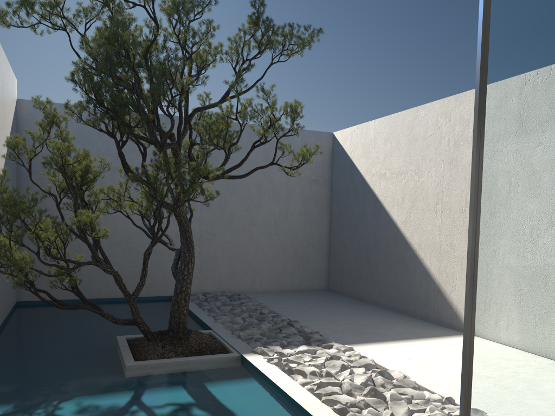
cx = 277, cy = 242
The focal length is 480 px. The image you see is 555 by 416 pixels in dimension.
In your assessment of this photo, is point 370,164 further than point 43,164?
Yes

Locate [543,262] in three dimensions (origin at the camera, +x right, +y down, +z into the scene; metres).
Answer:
(1.21, 0.09, 2.18)

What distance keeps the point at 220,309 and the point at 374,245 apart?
2.49m

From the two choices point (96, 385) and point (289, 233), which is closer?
point (96, 385)

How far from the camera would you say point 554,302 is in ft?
7.31

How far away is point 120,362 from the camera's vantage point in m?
4.19

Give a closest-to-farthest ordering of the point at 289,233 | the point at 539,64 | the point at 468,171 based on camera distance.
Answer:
the point at 539,64, the point at 468,171, the point at 289,233

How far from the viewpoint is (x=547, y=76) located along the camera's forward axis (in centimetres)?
213

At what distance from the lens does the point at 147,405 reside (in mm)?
3253

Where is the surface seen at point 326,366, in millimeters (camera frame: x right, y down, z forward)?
(412, 1055, 4068)

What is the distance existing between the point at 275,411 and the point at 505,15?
2595mm

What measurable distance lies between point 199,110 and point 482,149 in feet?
8.94

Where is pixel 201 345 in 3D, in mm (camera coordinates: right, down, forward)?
(-703, 953, 4454)

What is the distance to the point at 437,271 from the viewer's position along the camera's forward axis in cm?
590

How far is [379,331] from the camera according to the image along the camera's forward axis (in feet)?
17.8

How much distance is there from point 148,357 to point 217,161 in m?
4.08

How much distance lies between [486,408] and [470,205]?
0.90m

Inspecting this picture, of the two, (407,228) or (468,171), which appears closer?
(468,171)

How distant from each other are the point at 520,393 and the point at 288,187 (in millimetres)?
6172

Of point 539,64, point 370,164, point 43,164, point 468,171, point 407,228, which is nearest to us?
point 539,64

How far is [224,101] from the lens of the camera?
4.09 m

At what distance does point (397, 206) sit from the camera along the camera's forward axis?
665 cm

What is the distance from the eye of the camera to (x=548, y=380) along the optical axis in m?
2.24
